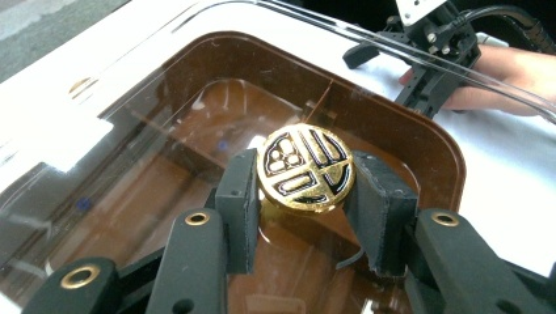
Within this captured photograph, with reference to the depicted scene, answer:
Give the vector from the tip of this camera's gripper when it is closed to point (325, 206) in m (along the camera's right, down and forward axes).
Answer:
(0.005, 0.008, -0.025)

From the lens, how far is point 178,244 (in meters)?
0.061

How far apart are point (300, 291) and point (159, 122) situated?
0.648 feet

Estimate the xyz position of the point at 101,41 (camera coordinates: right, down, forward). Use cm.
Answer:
(-21.2, -14.0, 34.0)

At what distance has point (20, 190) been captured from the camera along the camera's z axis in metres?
0.221

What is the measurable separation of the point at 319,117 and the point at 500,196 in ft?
0.659

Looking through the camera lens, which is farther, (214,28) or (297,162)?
(214,28)

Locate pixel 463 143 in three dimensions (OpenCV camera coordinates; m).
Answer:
(0.208, -0.016, 0.318)

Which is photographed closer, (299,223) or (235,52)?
(299,223)

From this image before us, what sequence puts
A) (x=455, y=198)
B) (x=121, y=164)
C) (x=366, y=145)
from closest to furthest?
1. (x=455, y=198)
2. (x=121, y=164)
3. (x=366, y=145)

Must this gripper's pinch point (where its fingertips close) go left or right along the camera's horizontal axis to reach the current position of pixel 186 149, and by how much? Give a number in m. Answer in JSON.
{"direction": "left", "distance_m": 0.081}

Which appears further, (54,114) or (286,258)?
(54,114)

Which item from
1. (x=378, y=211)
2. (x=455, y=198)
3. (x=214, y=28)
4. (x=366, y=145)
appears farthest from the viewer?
(x=214, y=28)

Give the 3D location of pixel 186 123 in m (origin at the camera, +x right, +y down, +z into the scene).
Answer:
(-0.091, -0.034, 0.283)

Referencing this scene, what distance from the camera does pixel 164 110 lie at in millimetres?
273

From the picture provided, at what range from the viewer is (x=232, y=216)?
74 millimetres

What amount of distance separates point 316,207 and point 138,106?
8.56 inches

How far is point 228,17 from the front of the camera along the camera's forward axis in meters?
0.385

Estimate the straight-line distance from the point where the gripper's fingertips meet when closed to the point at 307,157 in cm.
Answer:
1.8

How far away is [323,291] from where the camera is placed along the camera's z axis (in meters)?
0.218

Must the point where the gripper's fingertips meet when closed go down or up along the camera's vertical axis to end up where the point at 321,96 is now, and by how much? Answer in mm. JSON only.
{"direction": "up", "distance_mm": 68}

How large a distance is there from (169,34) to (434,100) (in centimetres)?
31.1

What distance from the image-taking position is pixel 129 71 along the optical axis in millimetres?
314

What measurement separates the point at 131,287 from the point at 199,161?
0.555ft

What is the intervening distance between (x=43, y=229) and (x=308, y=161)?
0.761 ft

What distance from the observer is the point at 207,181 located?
0.822 ft

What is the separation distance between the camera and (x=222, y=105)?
0.984 ft
